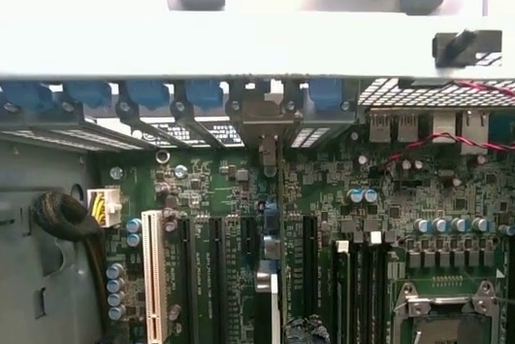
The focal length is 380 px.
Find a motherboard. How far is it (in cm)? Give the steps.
Pixel: (339, 242)
Opposite edges: (109, 264), (507, 261)
Apparent span = √((507 − 109)² + (264 − 261)²) = 398 px
Physical span ≈ 27.1 cm
Depth = focal length × physical span / apparent span = 380 × 27.1 / 398 = 25.9 cm
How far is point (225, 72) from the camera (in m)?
0.100
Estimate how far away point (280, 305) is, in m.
0.188
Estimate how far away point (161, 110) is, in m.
0.142
